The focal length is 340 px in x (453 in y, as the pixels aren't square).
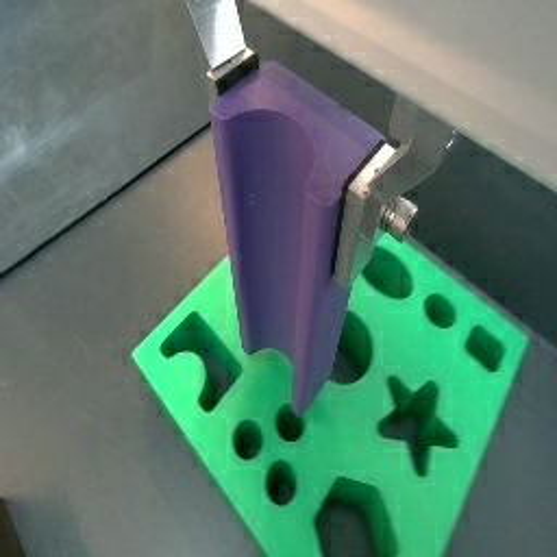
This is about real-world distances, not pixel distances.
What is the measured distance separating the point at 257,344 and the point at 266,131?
0.428 feet

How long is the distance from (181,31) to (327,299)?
45.1 cm

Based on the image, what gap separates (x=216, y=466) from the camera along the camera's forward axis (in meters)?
0.232

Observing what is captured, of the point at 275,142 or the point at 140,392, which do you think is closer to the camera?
the point at 275,142

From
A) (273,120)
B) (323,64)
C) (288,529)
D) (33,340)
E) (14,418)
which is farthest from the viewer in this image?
(323,64)

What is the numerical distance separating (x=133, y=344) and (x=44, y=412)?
0.085 meters

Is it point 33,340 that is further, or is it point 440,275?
point 33,340

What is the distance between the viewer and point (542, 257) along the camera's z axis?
1.016 feet

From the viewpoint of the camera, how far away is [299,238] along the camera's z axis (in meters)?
0.150

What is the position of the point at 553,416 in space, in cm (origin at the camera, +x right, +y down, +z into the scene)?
(24.9, 9.2, 29.8)

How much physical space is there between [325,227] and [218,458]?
173 mm

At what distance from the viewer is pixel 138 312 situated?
34.7 centimetres

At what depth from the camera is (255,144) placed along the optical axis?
0.131m

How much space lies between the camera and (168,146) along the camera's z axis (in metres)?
0.460

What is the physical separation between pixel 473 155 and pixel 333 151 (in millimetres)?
275

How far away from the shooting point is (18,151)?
14.56 inches

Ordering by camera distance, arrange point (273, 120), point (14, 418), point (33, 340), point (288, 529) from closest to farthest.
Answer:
point (273, 120)
point (288, 529)
point (14, 418)
point (33, 340)

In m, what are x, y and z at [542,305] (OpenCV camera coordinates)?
(0.260, 0.020, 0.323)

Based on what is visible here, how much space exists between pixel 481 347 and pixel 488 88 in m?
0.277

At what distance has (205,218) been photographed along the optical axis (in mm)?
407

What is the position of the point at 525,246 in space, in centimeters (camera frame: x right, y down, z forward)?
(23.8, -2.2, 31.6)

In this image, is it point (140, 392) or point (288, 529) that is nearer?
point (288, 529)

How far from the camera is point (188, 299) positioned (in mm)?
296
